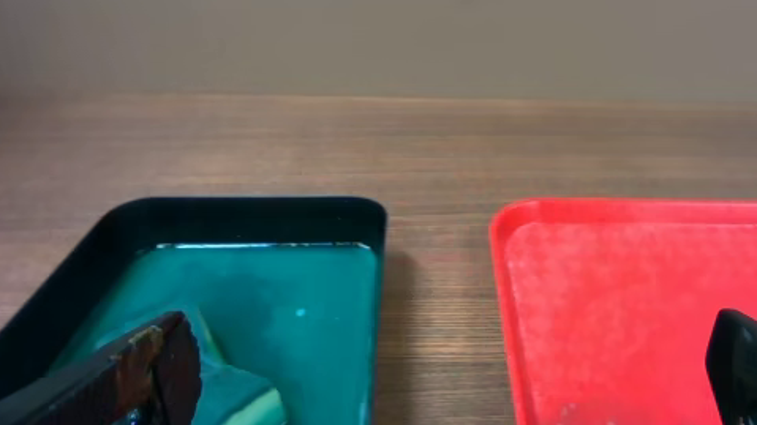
Query: Based on this wrist cam shot, is the dark green tray at 269,259 left of where the TCP is now?
A: No
B: Yes
Result: B
Query: Is the red tray at 623,269 still farther away than 10 in along the line the tool tip is pointing?
A: Yes
B: No
Result: B
Query: Is the dark green tray at 269,259 beyond where the jaws end up after a 6.3 in advance along their pointing direction?
A: No
B: Yes
Result: B
Query: In the left-right direction, how far is the red tray at 623,269 from the fingers?
A: left: 4.7 in
B: right: 4.7 in
Result: B
Query: Left or right of the claw is the green sponge at 241,408?
A: left
B: right
Result: A
Query: Camera distance of the green sponge at 241,408?
A: 19.4 in
B: 8.9 in
C: 4.1 in
Result: B
